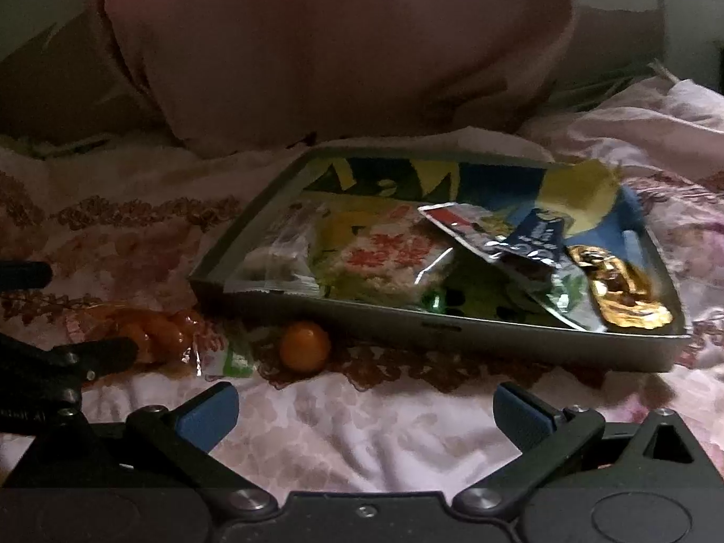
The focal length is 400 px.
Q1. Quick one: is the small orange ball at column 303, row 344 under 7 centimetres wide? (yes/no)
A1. Yes.

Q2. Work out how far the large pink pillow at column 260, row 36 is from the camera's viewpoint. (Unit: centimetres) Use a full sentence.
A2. Seen from the camera, the large pink pillow at column 260, row 36 lies at a depth of 56.1 centimetres.

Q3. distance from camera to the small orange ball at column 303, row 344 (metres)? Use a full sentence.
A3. The distance from the camera to the small orange ball at column 303, row 344 is 0.238 metres.

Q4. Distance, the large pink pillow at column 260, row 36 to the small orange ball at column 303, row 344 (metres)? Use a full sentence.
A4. Between the large pink pillow at column 260, row 36 and the small orange ball at column 303, row 344, the distance is 0.588 metres.

